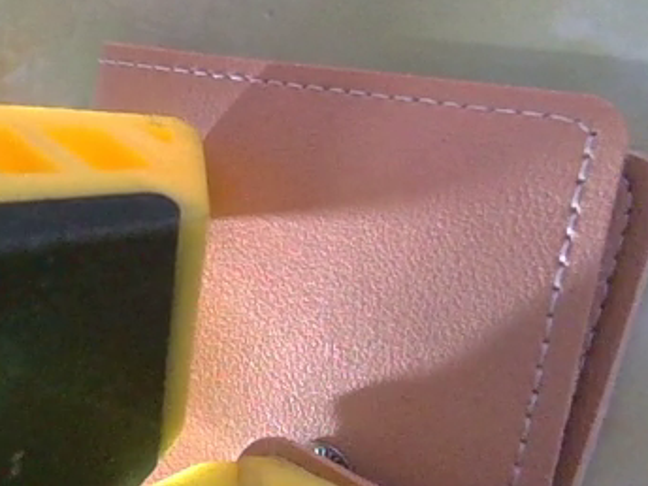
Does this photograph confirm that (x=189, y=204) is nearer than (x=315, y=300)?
Yes

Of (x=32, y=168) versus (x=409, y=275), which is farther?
(x=409, y=275)

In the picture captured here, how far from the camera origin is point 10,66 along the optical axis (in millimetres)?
129

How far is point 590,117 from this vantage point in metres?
0.083

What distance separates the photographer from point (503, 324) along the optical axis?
0.087 m

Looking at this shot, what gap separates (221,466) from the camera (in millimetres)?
88

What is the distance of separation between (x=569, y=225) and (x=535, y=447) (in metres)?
0.025

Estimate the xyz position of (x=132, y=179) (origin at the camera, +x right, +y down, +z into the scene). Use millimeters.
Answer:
(-18, -6, 69)

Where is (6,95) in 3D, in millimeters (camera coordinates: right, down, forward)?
(-59, -28, 130)

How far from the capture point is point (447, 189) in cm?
8.9

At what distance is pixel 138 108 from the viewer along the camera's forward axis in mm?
106

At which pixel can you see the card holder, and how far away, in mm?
(409, 264), 91 mm

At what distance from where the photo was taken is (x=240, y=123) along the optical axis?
3.92 inches

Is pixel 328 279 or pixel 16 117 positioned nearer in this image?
pixel 16 117

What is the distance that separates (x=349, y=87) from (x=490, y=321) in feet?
0.109

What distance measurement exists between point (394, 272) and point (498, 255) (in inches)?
0.49

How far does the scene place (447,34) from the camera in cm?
9.8

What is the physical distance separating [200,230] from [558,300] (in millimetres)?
41
